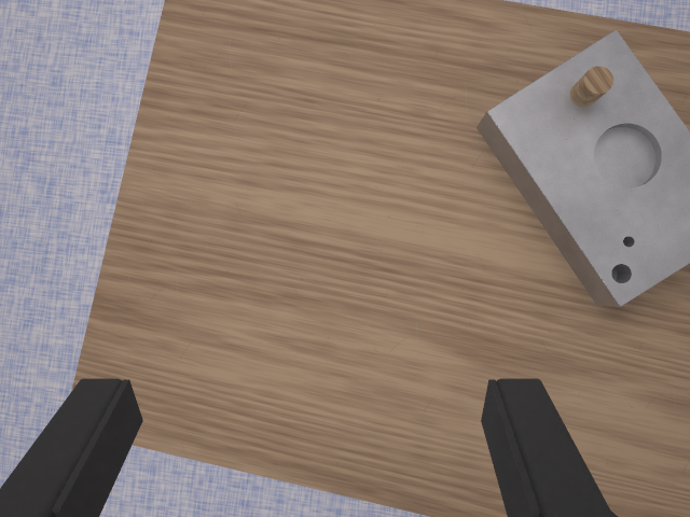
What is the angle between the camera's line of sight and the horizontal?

roughly 85°

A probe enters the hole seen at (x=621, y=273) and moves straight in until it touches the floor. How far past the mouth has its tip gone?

roughly 2 cm

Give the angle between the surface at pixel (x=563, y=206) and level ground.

roughly 0°

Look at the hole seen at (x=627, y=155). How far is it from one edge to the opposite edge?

roughly 5 cm

